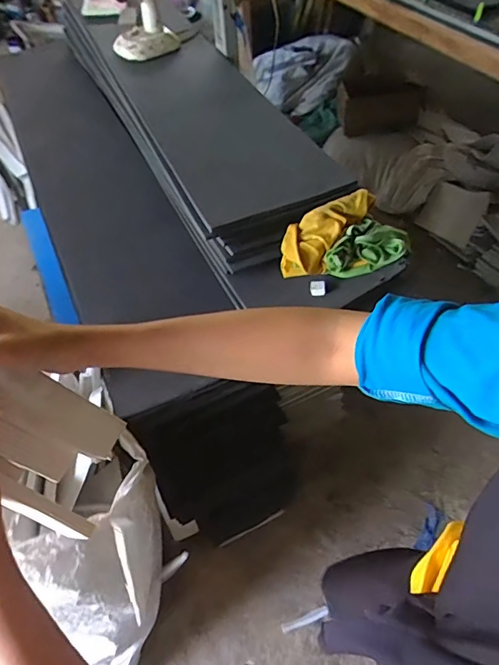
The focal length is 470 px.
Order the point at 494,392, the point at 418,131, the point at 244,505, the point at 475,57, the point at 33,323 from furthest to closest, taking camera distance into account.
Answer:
1. the point at 418,131
2. the point at 475,57
3. the point at 244,505
4. the point at 33,323
5. the point at 494,392

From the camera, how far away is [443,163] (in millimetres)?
2076

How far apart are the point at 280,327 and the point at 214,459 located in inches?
39.24

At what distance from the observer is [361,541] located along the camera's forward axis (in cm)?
129.7

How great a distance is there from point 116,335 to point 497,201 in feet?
6.32

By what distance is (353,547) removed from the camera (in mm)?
1292

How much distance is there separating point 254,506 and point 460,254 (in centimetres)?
136.3

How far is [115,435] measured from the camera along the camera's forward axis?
438 millimetres

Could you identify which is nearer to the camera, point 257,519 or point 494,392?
point 494,392

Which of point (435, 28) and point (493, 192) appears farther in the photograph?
point (493, 192)

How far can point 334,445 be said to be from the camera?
132.2 cm

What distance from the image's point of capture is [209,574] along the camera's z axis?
4.047ft

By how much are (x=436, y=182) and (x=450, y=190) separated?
98 millimetres

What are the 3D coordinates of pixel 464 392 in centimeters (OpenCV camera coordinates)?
(13.2, 3.7, 28.5)

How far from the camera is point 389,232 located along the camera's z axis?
85.4 cm

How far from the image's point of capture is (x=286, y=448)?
1.32 m

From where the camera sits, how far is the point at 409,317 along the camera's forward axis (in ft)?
1.03

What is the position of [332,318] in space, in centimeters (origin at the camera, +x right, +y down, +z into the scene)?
(6.5, -1.1, 37.0)

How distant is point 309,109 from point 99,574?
2451 millimetres

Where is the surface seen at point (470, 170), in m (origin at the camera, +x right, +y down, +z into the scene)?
(0.953, -0.698, 2.009)

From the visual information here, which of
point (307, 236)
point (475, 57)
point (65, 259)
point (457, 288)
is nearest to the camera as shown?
point (307, 236)

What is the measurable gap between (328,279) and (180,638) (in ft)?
3.07

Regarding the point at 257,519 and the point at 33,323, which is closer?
the point at 33,323
